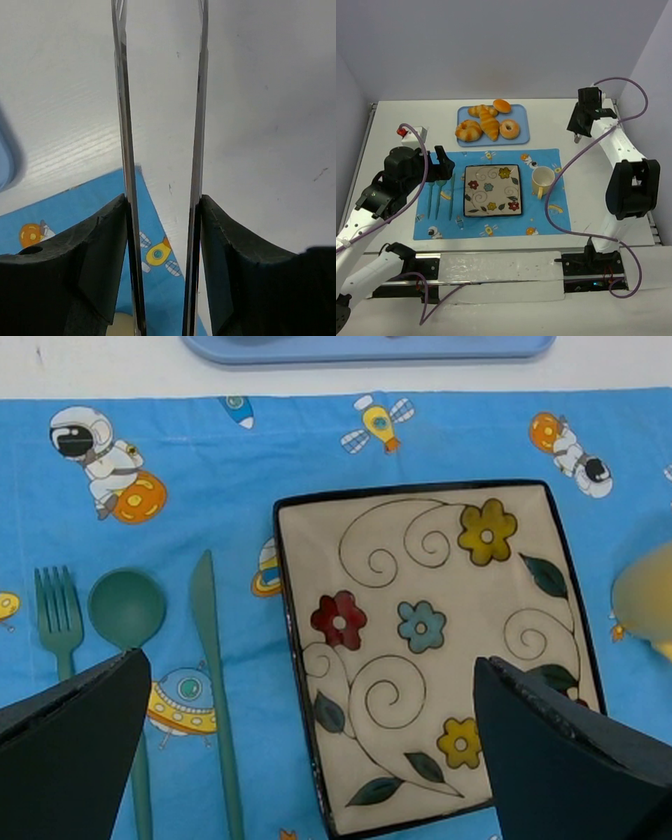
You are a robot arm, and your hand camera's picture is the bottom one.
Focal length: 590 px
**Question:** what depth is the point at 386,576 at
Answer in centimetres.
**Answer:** roughly 39 cm

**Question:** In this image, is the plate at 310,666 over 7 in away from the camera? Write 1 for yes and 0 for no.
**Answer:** 1

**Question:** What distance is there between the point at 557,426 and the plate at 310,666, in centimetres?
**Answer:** roughly 29 cm

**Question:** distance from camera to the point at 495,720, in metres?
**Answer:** roughly 0.13 m

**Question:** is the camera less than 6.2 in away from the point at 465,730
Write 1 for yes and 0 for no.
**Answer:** 0

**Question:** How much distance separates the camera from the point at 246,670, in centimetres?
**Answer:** roughly 35 cm

